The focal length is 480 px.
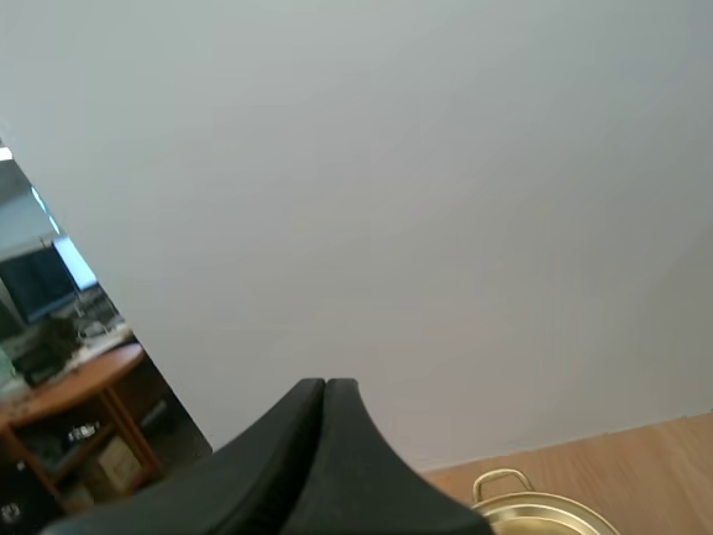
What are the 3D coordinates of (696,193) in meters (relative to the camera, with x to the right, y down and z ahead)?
(0.306, -0.067, 0.416)

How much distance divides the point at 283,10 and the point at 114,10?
161 mm

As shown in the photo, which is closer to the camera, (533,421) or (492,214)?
(492,214)

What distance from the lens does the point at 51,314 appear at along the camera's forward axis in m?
2.727

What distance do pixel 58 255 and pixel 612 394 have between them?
330.9 cm

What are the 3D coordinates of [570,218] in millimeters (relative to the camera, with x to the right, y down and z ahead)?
(203, -47, 446)

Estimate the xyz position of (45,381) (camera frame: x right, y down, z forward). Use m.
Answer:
(-1.293, 0.475, 2.035)

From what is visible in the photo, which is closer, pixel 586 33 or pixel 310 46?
pixel 586 33

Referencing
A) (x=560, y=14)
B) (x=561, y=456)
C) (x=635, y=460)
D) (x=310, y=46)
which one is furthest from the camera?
(x=561, y=456)

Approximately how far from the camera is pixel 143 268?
0.557 m

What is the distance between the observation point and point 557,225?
45.1 cm

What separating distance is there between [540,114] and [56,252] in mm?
3294

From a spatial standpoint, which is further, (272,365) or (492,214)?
(272,365)

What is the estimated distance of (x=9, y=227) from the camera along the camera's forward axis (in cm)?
370.7

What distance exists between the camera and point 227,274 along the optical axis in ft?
1.770

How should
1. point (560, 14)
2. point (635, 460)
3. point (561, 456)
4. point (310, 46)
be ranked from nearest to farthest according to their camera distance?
point (560, 14), point (310, 46), point (635, 460), point (561, 456)

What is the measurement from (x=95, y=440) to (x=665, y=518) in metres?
2.092

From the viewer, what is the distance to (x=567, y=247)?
457 mm

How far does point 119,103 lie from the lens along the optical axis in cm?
48.6

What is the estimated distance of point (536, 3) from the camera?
389 millimetres

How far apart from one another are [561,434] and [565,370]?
8.7 centimetres

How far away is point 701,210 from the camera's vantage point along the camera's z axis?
421mm

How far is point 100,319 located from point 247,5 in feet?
8.798
